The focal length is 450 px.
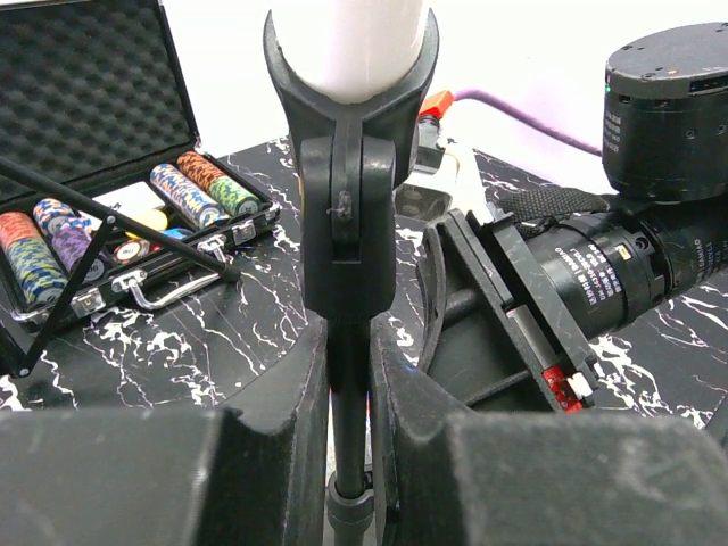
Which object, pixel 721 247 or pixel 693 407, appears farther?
pixel 693 407

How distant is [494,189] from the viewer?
65.7 cm

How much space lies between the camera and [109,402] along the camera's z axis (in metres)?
0.387

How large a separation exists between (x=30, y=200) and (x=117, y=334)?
256mm

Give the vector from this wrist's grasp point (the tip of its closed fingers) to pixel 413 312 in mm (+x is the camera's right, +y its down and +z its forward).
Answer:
(63, 19, 320)

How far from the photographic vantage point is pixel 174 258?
49.2cm

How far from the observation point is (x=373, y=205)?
0.302 feet

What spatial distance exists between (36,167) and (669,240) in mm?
659

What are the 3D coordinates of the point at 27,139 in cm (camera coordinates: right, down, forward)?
(-39.9, -16.8, 53.6)

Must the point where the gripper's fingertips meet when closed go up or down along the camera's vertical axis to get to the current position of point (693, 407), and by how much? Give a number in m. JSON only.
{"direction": "down", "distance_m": 0.097}

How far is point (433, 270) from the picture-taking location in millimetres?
202

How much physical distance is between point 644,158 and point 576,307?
6.6cm

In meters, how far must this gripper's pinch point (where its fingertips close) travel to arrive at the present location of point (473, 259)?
0.070

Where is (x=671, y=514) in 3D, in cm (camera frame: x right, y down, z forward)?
(2.1, 1.6, 2.9)

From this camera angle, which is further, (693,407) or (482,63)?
(482,63)

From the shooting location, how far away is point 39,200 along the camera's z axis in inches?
21.91

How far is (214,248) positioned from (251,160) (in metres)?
0.269

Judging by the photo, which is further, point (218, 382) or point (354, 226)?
point (218, 382)

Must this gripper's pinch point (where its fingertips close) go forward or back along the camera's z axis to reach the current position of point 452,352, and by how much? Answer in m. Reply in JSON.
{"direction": "forward", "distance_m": 0.040}

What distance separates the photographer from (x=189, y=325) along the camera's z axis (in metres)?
0.454

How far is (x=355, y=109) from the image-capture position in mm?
94

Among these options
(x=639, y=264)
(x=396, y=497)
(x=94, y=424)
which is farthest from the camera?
(x=639, y=264)

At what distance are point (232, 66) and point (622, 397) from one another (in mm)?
667

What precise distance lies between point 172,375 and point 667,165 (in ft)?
1.306

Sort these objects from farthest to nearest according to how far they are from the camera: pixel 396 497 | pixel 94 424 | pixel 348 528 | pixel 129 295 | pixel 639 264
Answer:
1. pixel 129 295
2. pixel 639 264
3. pixel 348 528
4. pixel 396 497
5. pixel 94 424

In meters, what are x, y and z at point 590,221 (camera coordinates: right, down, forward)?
(0.110, -0.026, 0.207)

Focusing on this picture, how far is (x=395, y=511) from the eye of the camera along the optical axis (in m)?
0.065
